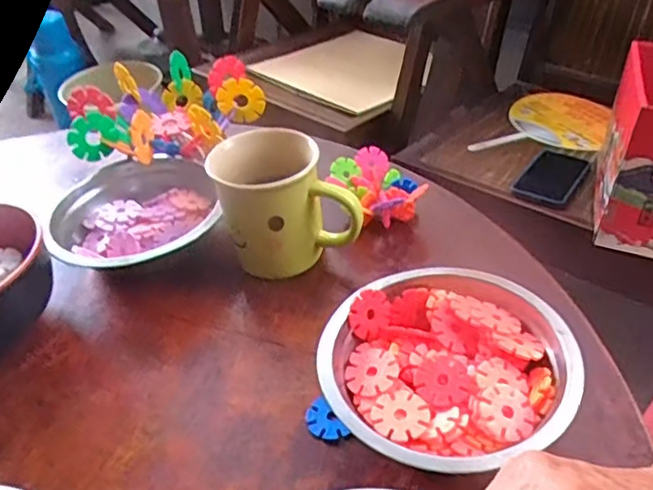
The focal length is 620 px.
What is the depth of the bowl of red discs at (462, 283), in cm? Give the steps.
Edge pixels: (315, 370), (584, 370)
Actual size ≈ 16.1 cm
Apparent size = 584 - 315 = 269 px
Distance = focal length * actual size / apparent size = 620 * 16.1 / 269 = 37.1 cm
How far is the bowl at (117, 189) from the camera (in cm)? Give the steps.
Edge pixels: (44, 241), (213, 185)
Actual size ≈ 14.6 cm
Apparent size = sqrt((213 - 44)^2 + (241 - 185)^2) = 178 px
Distance = focal length * actual size / apparent size = 620 * 14.6 / 178 = 50.9 cm
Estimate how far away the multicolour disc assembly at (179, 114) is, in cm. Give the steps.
Edge pixels: (68, 112), (265, 94)
Actual size ≈ 18.4 cm
Apparent size = sqrt((265 - 68)^2 + (112 - 94)^2) = 198 px
Distance = focal length * actual size / apparent size = 620 * 18.4 / 198 = 57.6 cm
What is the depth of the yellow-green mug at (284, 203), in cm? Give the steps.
Edge pixels: (253, 129), (306, 271)
Actual size ≈ 11.7 cm
Apparent size = sqrt((306 - 253)^2 + (271 - 129)^2) = 152 px
Distance = focal length * actual size / apparent size = 620 * 11.7 / 152 = 47.7 cm
